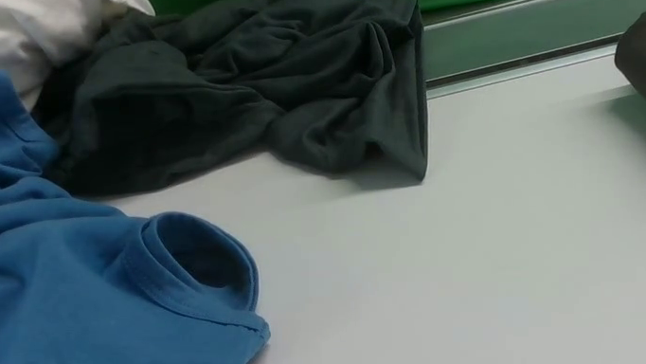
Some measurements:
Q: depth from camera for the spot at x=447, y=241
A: 41.2 centimeters
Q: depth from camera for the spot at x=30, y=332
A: 35.8 centimeters
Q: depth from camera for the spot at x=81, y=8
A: 53.8 centimeters
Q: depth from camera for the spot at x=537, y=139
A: 47.3 centimeters
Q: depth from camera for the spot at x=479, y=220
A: 42.1 centimeters
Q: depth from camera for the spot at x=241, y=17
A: 57.6 centimeters
